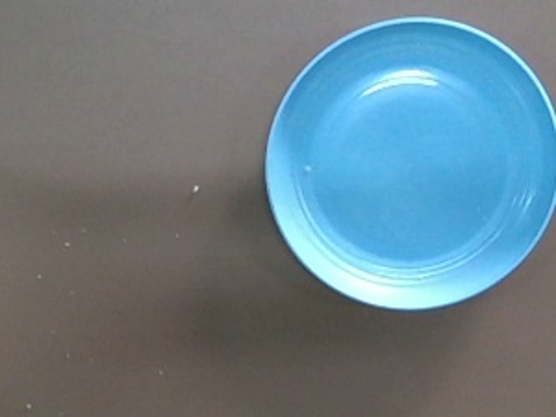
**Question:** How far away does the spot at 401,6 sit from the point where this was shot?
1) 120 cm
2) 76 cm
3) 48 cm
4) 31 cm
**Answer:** 3

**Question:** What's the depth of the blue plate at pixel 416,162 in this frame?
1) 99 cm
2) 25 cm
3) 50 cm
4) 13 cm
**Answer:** 3

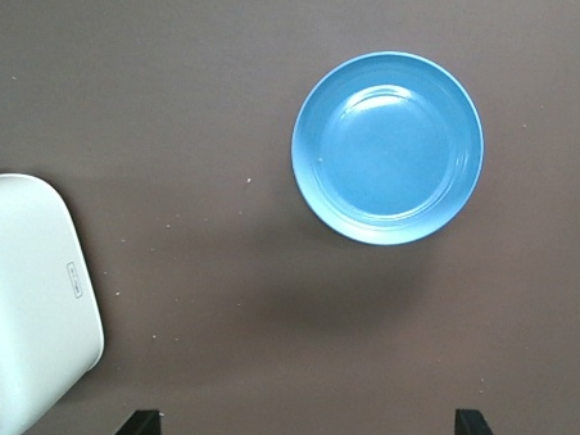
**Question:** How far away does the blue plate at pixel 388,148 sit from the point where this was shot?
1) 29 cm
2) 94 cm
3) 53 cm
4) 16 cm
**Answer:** 3

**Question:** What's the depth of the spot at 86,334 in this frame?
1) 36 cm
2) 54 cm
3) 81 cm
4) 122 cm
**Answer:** 2

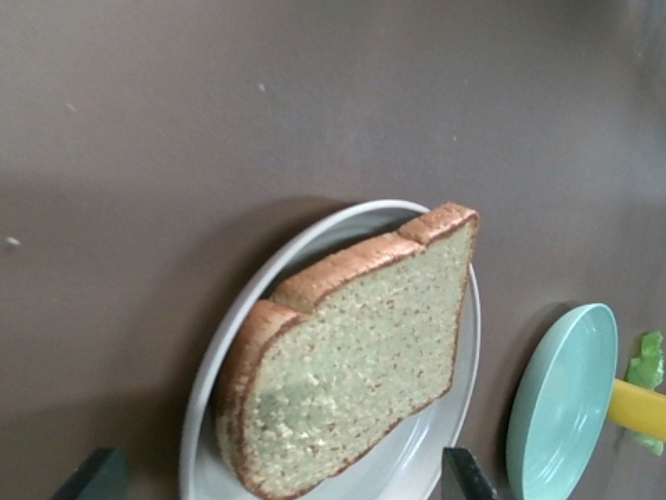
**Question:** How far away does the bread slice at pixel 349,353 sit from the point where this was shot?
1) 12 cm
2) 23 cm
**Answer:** 2

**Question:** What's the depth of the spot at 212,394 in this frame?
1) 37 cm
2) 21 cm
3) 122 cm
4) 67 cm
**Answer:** 2

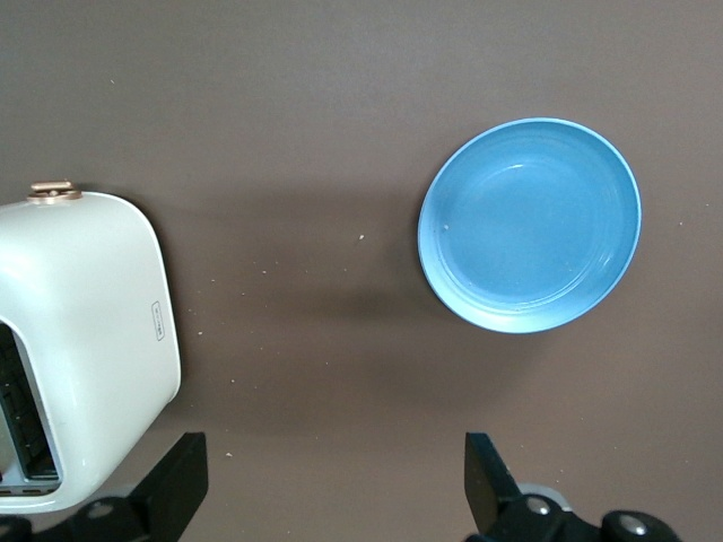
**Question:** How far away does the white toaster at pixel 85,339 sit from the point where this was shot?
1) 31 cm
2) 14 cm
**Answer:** 1

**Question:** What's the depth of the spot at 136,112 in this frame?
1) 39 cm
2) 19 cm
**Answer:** 1

